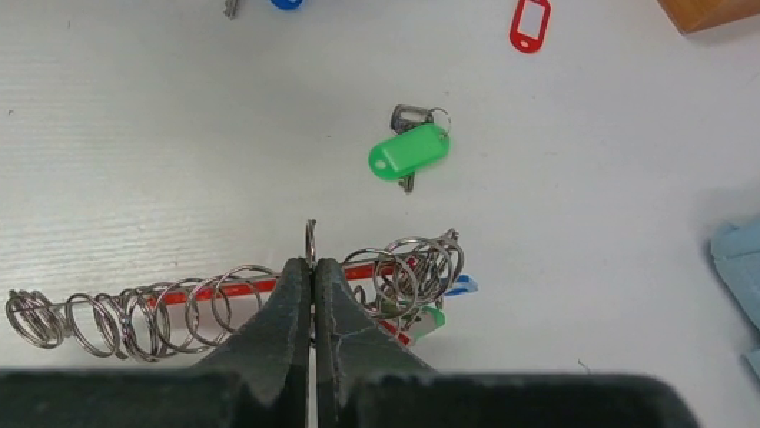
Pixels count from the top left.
> please estimate depth for the green-tagged key at (422, 146)
Roughly is fine. Reply in plain English.
The depth of the green-tagged key at (422, 146) is 30 centimeters.
> Does the width of the green-tagged key at (422, 146) exceed 4 centimeters?
No
> what depth is the red-tagged key at (533, 10) at
Roughly is fine. Reply in plain English.
Measured from the camera, the red-tagged key at (533, 10) is 36 centimeters away.
